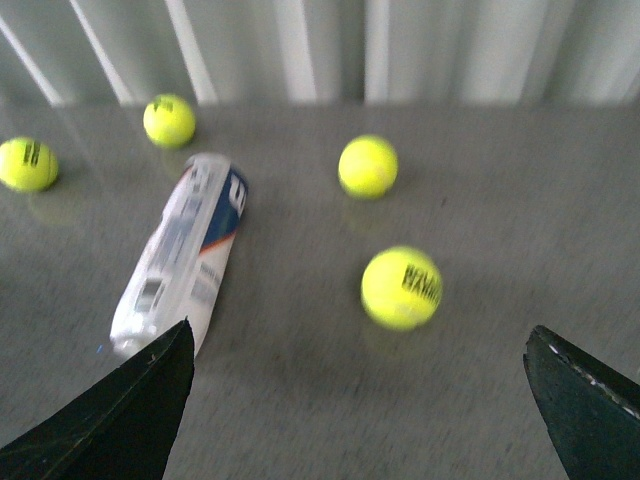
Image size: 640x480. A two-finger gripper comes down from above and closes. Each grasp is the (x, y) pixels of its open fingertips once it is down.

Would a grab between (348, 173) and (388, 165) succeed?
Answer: No

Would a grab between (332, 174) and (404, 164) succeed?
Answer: Yes

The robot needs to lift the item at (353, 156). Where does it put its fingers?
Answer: [[335, 175], [400, 163]]

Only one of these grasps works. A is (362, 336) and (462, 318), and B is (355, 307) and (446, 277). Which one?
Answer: B

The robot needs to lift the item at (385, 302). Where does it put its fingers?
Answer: [[350, 286], [452, 299]]

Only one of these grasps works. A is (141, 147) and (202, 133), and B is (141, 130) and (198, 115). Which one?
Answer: B

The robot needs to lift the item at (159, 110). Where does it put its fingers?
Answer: [[139, 133], [200, 114]]

